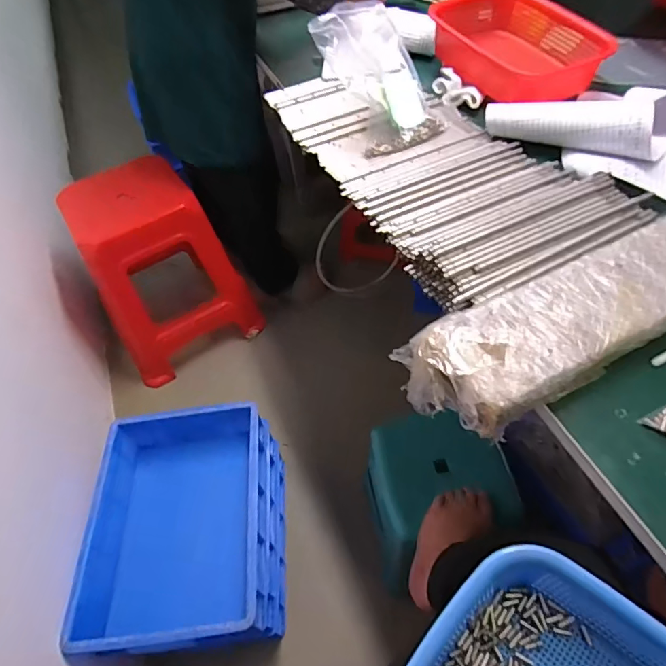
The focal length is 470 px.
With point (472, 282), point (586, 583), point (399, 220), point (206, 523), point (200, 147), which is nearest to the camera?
point (586, 583)

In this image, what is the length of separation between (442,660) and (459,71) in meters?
0.843

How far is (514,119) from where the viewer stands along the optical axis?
2.229 ft

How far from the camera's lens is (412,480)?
0.847 meters

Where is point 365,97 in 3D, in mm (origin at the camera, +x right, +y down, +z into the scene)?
(47, -342, 692)

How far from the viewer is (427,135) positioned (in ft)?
2.379

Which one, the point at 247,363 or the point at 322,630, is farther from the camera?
the point at 247,363

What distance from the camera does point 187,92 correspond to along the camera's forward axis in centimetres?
102.8

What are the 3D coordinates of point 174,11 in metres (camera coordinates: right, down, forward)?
(-0.307, -0.625, 0.938)

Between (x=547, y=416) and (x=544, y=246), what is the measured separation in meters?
0.198

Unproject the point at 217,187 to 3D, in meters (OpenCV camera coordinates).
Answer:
(-0.322, -0.406, 1.340)

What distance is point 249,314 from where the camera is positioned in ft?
4.793

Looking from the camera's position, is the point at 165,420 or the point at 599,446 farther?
the point at 165,420

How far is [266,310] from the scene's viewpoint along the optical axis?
5.035 ft

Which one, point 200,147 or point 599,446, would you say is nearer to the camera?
point 599,446

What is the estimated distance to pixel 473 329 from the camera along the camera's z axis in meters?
0.456

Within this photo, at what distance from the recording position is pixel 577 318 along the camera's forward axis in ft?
1.490

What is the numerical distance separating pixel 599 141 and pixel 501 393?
437 mm

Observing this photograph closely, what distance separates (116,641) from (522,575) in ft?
2.141

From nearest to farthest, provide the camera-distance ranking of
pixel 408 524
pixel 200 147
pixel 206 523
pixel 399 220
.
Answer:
pixel 399 220
pixel 408 524
pixel 206 523
pixel 200 147

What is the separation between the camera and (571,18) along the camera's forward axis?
2.641 ft

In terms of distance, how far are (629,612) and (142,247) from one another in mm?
1144

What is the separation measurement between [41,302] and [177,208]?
433 mm
